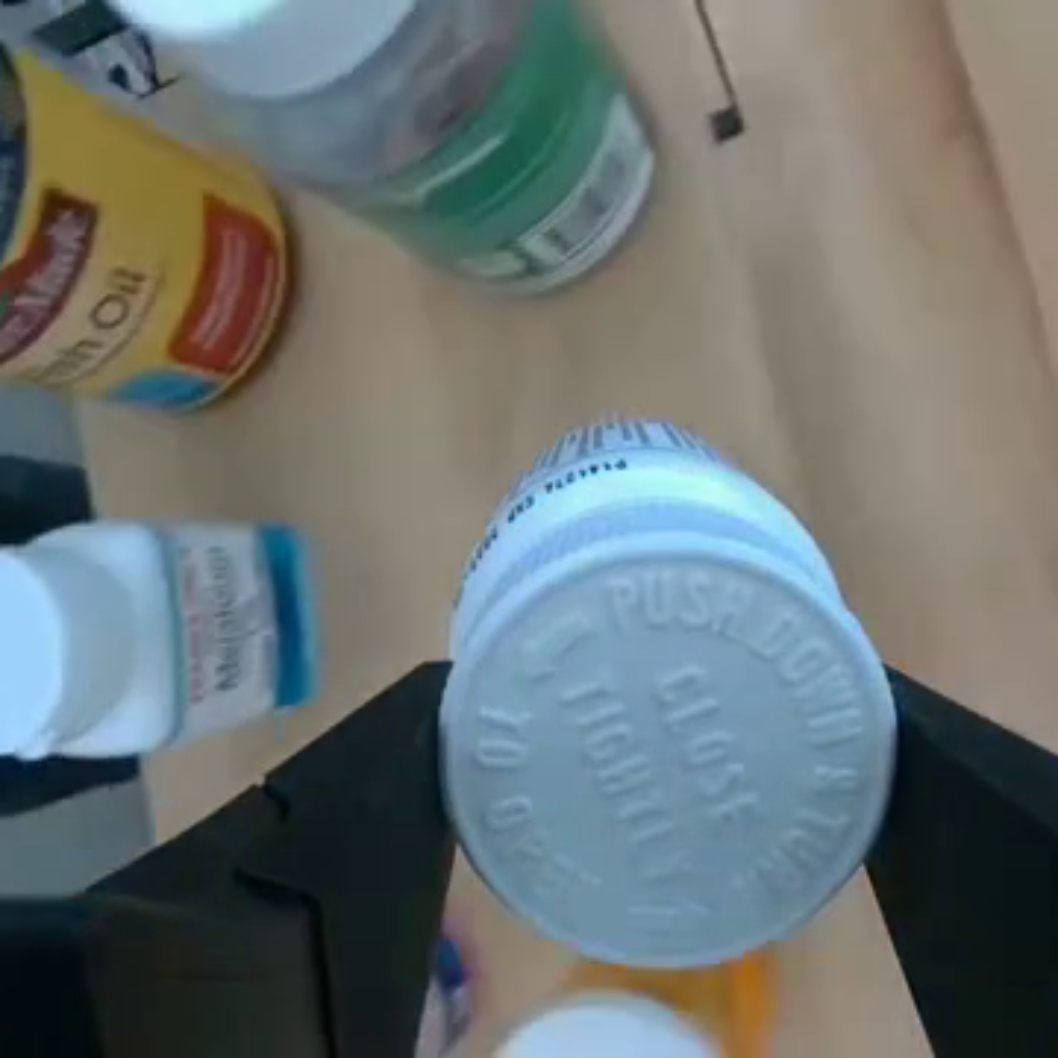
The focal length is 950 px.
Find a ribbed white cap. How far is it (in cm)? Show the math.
Location: (27, 621)
Edges: (24, 548), (24, 756)
Size in pixels = 756 - 548 = 208 px
Actual size ~ 3.9 cm
Distance = focal length * actual size / size in pixels = 950 * 3.9 / 208 = 17.8 cm
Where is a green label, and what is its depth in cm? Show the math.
Location: (515, 204)
Edges: (443, 261), (616, 77)
Size in pixels = sqrt((616 - 443)**2 + (261 - 77)**2) = 253 px
Actual size ~ 4.9 cm
Distance = focal length * actual size / size in pixels = 950 * 4.9 / 253 = 18.4 cm
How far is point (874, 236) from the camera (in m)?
0.346
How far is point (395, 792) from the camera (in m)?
0.076
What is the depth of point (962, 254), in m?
0.336
